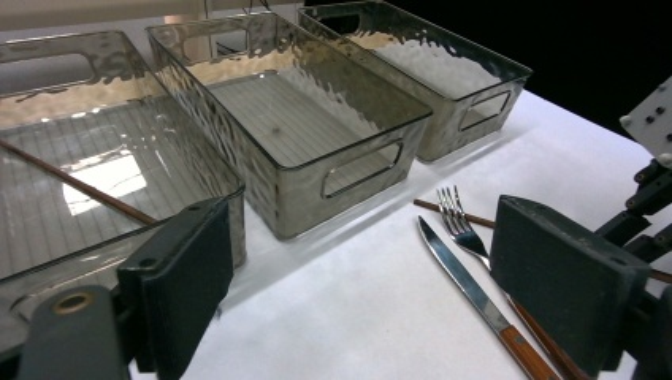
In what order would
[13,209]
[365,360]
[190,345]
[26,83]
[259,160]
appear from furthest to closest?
[26,83] → [13,209] → [259,160] → [365,360] → [190,345]

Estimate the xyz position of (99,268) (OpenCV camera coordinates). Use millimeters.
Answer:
(-115, 38, 166)

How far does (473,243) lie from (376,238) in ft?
0.27

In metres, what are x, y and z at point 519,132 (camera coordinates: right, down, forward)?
(0.232, -0.074, 0.433)

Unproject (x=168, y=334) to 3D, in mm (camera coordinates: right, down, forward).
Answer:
(-32, 28, 65)

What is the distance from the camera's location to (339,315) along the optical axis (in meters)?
0.23

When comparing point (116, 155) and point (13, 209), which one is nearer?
point (13, 209)

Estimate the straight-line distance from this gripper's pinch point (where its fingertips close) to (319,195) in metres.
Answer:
0.14

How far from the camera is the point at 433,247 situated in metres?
0.28

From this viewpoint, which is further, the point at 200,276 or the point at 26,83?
the point at 26,83

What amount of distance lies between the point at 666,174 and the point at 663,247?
0.186 ft

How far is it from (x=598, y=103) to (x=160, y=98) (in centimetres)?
102.8

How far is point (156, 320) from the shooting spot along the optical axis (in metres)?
0.06

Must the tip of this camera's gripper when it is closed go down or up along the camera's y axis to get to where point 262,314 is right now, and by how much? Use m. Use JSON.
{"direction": "down", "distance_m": 0.074}

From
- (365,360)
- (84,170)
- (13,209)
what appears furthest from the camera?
(84,170)

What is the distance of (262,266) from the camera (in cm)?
25.1

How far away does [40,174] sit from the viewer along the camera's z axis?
28.5 cm

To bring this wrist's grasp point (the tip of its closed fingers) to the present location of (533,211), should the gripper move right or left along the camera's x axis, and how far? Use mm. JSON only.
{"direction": "right", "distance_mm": 39}

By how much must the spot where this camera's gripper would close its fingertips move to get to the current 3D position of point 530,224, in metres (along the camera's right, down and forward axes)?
(0.037, 0.001, -0.032)

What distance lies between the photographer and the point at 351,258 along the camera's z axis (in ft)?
0.87

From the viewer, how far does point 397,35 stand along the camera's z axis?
0.52 meters

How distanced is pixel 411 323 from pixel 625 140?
42.5 centimetres

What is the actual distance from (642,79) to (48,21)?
5.815 ft

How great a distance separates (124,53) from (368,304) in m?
0.33

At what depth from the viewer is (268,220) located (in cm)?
26.8

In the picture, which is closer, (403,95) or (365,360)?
(365,360)

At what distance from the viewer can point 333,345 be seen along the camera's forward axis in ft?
0.71
